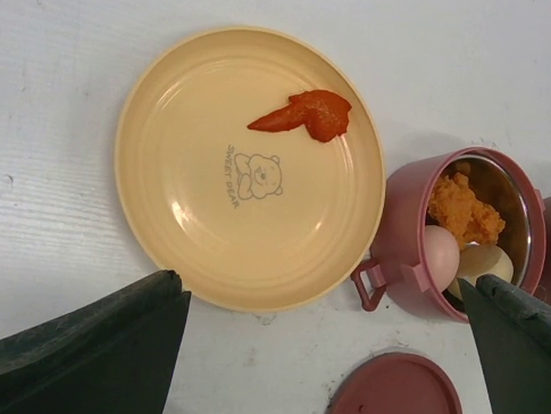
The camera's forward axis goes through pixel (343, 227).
Express the location of the pinkish egg relative to the camera as a 3D vector in m, with the axes being x right, y down, z forward.

(0.079, 0.019, 0.400)

